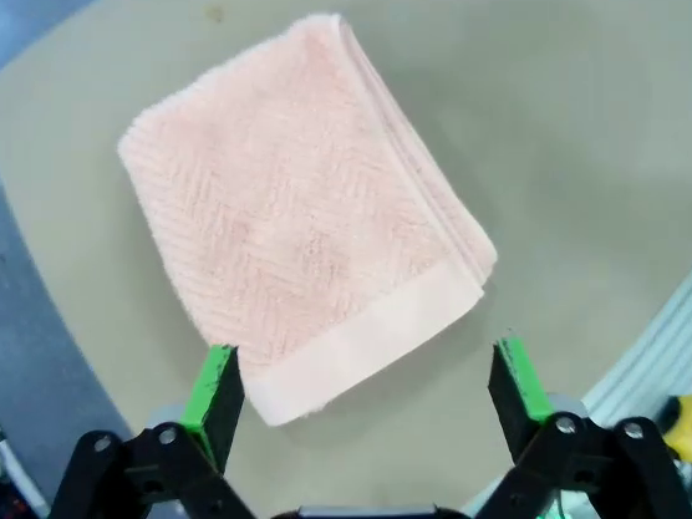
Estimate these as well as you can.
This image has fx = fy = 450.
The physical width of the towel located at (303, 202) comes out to 20.8 centimeters.
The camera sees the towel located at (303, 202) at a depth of 31.0 centimeters.
